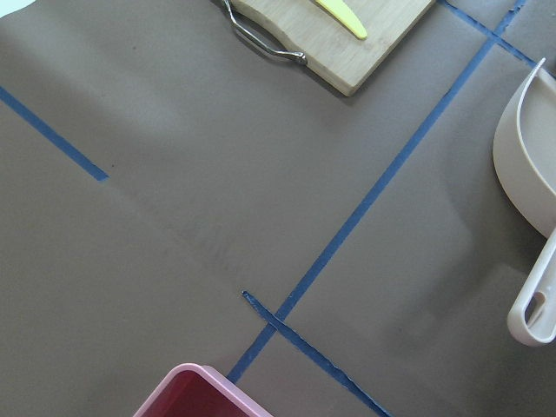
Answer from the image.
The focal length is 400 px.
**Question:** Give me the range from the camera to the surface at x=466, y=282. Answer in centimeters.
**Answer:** 38.2 cm.

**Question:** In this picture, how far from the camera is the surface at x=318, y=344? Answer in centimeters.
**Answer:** 35.6 cm.

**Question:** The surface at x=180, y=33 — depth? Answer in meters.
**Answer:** 0.426 m.

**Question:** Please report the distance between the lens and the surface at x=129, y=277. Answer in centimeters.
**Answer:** 35.7 cm.

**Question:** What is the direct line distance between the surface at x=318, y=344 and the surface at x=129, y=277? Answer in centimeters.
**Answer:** 17.7 cm.

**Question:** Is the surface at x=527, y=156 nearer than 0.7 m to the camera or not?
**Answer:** Yep.

